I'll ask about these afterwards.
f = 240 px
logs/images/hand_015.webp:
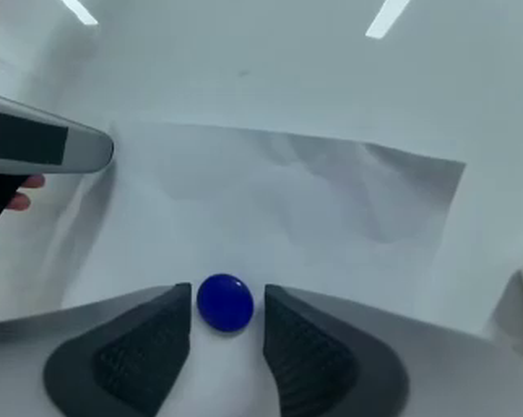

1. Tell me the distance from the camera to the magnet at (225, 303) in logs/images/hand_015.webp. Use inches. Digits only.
4.8
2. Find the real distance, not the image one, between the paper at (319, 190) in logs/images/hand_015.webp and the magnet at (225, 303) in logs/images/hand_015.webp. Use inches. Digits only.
2.8
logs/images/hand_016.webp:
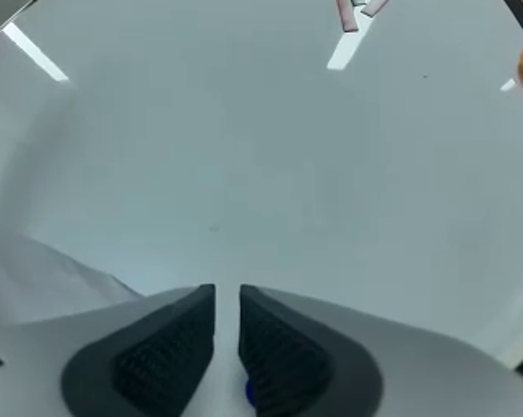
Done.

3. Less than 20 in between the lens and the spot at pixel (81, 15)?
yes
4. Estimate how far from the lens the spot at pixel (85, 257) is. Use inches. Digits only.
6.5
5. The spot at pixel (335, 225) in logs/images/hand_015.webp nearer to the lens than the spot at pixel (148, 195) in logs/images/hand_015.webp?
yes
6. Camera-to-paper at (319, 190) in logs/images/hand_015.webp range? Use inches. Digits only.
4.6
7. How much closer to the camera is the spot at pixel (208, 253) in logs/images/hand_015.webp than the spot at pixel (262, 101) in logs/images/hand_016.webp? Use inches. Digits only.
0.9
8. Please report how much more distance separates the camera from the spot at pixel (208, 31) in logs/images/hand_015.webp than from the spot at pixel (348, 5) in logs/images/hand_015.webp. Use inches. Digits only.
0.8
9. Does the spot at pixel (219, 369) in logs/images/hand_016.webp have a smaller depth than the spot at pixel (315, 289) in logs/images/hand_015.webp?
no
